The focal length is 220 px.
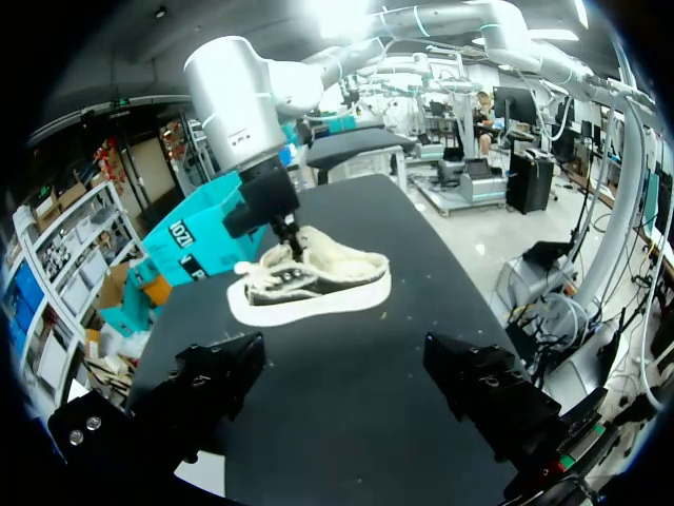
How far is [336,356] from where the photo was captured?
26.9cm

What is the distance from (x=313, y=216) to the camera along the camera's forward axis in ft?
1.967

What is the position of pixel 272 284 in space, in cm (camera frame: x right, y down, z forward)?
(-9.7, 3.5, 29.5)

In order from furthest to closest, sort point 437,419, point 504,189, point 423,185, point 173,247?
point 423,185, point 504,189, point 173,247, point 437,419

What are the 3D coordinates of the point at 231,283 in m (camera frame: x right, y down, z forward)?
(-0.243, 0.052, 0.441)

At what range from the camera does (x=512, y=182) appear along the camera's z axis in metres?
1.575

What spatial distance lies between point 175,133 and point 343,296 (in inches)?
149.37

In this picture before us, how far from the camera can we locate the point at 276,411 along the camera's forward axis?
218mm

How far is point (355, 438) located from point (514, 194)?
7.570ft

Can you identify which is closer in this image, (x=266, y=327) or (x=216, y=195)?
(x=266, y=327)

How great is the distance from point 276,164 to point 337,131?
113.21 inches

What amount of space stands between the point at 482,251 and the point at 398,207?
3.825ft

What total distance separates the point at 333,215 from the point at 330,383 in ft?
1.412

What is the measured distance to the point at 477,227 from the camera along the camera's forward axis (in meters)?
1.570

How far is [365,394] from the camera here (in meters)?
0.221

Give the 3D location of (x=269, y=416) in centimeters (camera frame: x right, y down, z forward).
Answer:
(-9.1, 19.4, 21.3)

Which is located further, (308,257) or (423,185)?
(423,185)

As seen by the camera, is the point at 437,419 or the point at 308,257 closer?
the point at 437,419

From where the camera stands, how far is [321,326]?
0.313m

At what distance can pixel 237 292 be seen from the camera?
33.3 centimetres

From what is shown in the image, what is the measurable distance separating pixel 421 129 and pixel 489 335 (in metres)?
3.996

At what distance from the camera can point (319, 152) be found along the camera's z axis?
4.872 ft

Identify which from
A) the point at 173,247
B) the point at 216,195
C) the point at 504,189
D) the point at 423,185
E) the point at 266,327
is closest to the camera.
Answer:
the point at 266,327
